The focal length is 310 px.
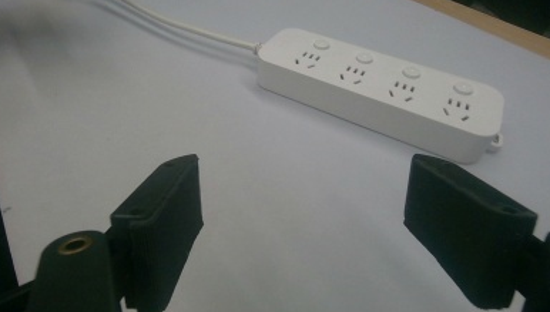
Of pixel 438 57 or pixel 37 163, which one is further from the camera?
pixel 438 57

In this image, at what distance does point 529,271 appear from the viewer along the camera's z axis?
6.7cm

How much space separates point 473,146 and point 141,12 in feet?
1.182

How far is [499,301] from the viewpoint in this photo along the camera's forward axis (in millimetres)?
72

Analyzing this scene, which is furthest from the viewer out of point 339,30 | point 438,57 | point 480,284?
point 339,30

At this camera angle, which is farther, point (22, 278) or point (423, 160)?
point (22, 278)

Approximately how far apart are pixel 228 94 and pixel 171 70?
0.070 m

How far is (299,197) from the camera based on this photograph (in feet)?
0.709

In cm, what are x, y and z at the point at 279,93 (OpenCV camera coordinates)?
(0.4, -5.7, 28.1)

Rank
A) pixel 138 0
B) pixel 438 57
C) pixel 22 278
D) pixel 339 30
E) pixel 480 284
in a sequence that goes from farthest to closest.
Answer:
pixel 138 0 > pixel 339 30 > pixel 438 57 > pixel 22 278 > pixel 480 284

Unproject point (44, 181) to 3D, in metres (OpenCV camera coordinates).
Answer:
(-0.162, 0.018, 0.214)

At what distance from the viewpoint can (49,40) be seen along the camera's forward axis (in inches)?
13.12

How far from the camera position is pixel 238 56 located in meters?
0.326

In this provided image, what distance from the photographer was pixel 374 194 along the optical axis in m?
0.221

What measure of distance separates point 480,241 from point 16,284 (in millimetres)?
221

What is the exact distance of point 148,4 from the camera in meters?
0.395

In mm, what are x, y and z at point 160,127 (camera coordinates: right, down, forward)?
(-95, -24, 255)

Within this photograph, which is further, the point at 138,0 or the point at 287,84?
the point at 138,0

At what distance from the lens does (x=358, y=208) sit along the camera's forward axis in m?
0.213

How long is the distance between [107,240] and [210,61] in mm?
280

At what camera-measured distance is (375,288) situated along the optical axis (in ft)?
0.585

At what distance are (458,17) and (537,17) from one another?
1.445 metres

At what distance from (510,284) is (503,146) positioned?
231 mm
